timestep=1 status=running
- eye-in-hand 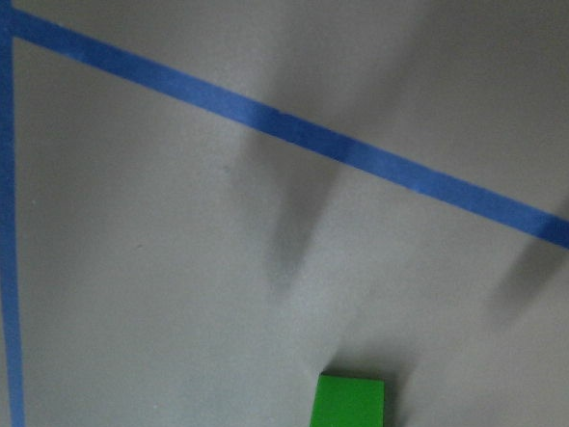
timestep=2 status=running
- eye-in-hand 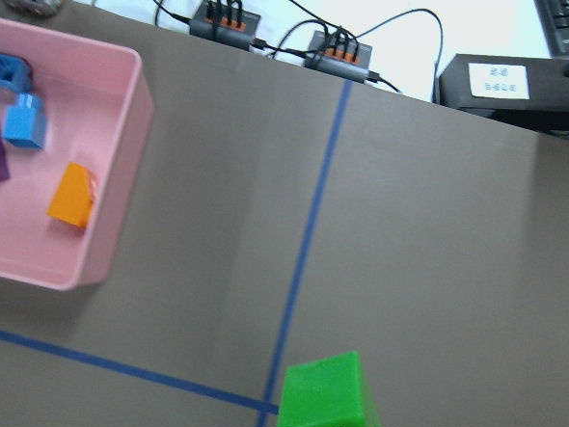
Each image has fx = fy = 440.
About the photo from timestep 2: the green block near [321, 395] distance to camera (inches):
7.4
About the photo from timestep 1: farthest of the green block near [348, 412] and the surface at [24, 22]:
green block near [348, 412]
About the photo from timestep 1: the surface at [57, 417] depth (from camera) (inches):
11.3
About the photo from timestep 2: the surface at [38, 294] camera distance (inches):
19.7
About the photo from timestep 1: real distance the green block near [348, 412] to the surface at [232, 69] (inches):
6.2
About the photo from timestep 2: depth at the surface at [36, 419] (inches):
18.9
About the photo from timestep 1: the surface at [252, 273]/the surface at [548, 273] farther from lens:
surface at [252, 273]
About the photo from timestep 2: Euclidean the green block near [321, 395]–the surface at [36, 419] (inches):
17.0
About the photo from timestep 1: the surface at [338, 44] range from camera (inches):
5.9
